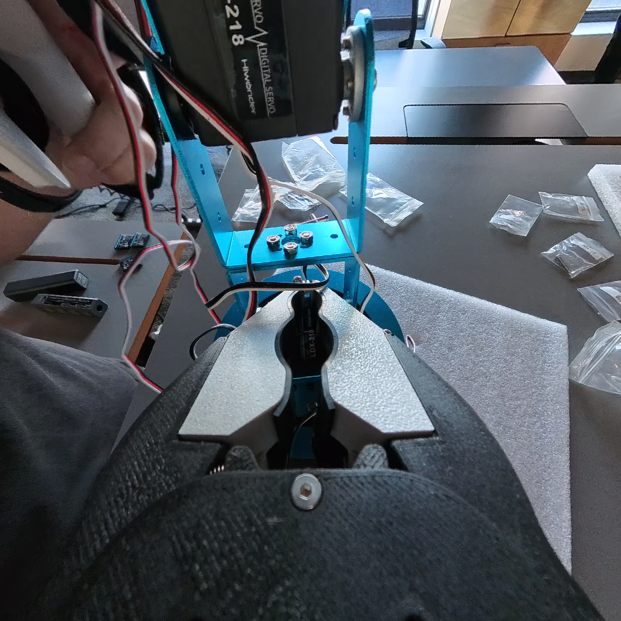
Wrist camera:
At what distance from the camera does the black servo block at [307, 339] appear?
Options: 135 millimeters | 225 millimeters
135 millimeters

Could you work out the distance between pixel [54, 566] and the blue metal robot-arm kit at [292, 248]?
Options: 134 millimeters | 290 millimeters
290 millimeters

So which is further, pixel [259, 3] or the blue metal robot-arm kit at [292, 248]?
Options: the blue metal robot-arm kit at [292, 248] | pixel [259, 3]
the blue metal robot-arm kit at [292, 248]

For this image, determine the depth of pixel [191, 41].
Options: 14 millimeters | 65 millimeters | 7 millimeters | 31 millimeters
65 millimeters

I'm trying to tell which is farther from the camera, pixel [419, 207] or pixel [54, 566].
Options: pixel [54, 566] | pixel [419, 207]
pixel [419, 207]

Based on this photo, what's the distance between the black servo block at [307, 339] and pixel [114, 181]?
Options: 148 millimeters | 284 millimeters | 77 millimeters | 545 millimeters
148 millimeters

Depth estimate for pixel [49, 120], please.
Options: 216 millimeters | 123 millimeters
123 millimeters

